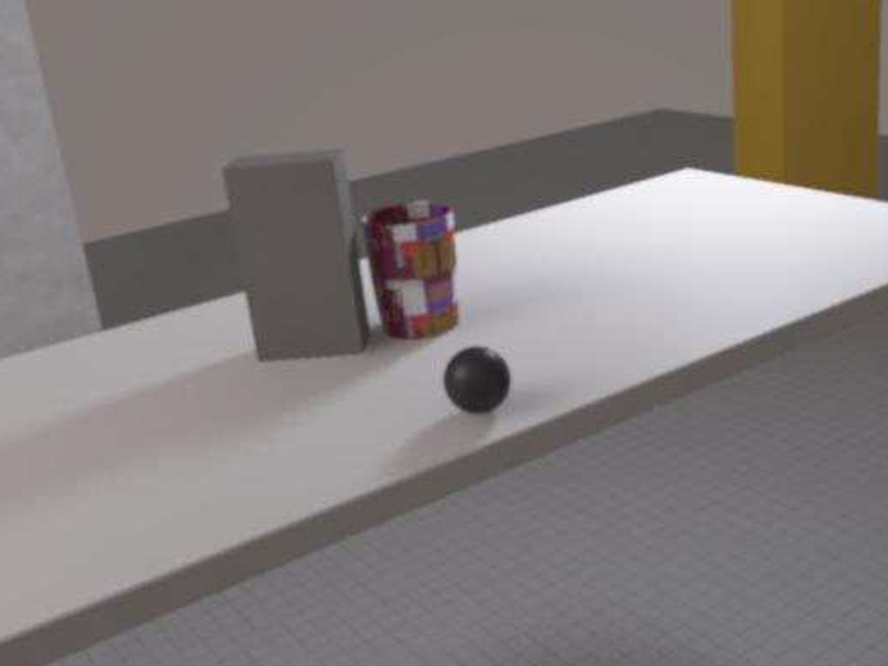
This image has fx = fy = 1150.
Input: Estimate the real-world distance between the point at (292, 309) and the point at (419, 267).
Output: About 12.8 centimeters.
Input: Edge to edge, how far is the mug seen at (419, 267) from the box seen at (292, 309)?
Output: About 0.8 centimeters.
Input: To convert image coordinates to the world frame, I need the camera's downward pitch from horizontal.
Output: About 20°.
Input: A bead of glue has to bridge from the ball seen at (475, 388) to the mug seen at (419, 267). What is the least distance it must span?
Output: About 16.6 centimeters.
